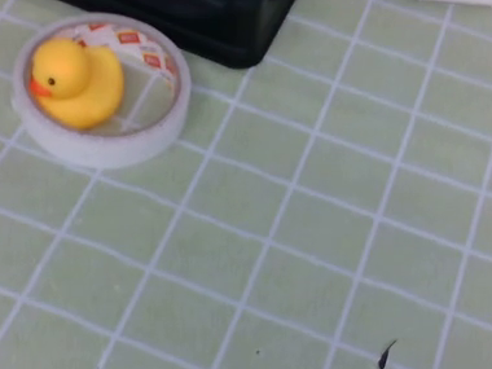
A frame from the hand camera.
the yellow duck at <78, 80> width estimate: 50mm
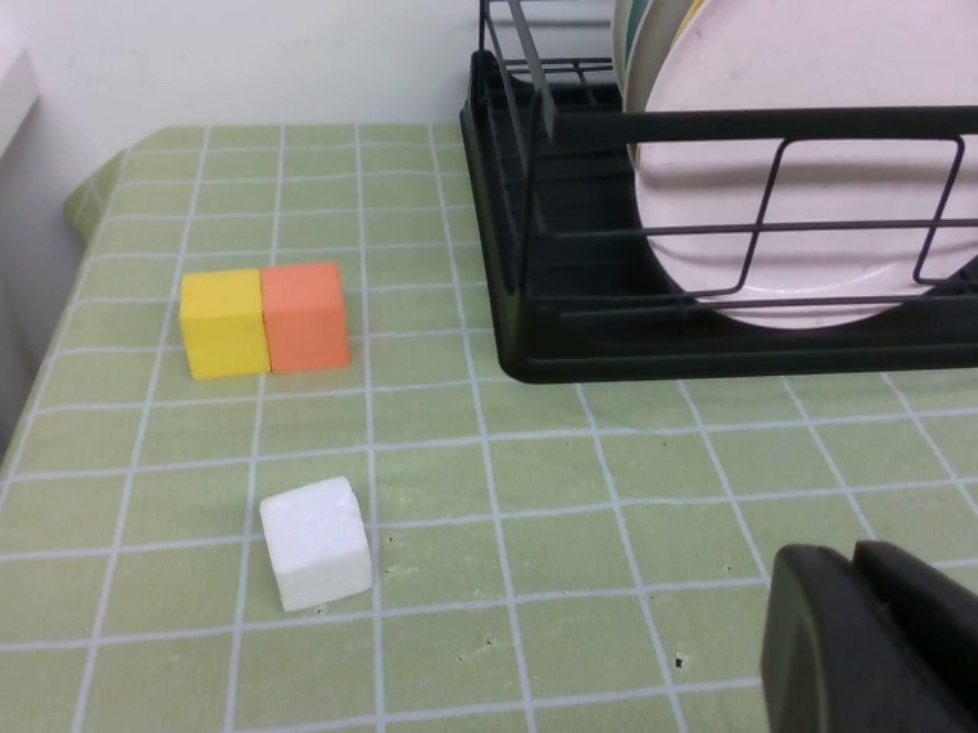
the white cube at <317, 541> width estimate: 34mm
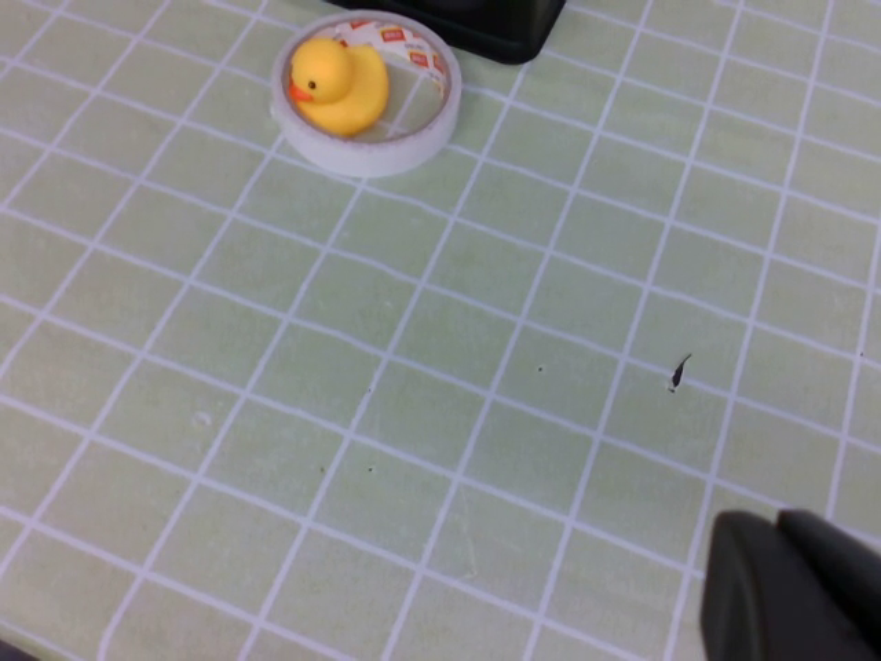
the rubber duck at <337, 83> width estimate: 50mm
